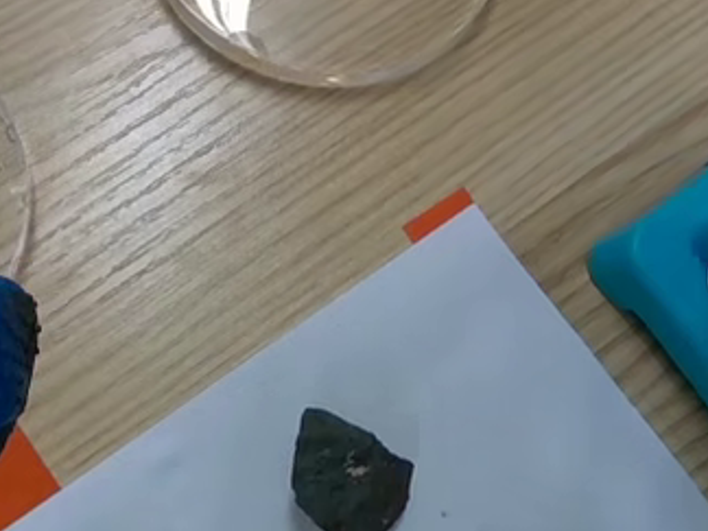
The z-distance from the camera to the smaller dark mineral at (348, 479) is 174 mm.
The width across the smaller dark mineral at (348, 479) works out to 26 mm.
